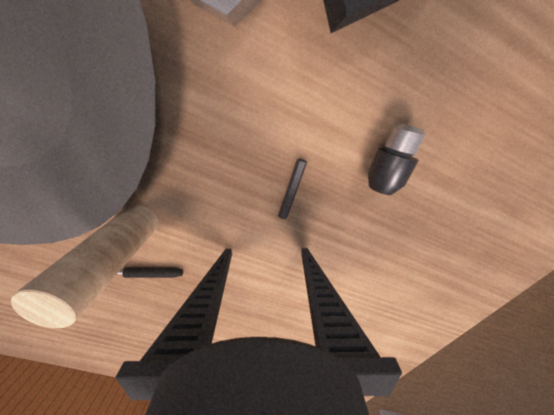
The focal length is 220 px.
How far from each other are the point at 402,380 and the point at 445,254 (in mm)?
2588

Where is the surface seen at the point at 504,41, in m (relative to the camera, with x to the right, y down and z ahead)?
(0.103, -0.076, 0.098)

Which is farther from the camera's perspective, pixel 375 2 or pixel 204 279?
pixel 204 279

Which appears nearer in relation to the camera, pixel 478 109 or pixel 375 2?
pixel 375 2

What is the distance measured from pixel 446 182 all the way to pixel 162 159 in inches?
6.64

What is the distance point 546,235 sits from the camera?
148 mm

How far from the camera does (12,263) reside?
0.162 m

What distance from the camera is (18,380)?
306mm

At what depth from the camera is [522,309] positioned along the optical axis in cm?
150.2

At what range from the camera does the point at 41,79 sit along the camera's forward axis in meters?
0.102

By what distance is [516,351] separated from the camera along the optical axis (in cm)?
174.6

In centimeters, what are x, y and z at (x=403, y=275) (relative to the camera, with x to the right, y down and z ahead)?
(9.8, 5.3, 16.6)

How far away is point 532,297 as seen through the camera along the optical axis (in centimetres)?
144.7

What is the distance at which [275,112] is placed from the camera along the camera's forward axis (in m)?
0.112

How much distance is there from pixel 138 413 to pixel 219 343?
424 millimetres

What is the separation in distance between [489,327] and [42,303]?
7.916 ft
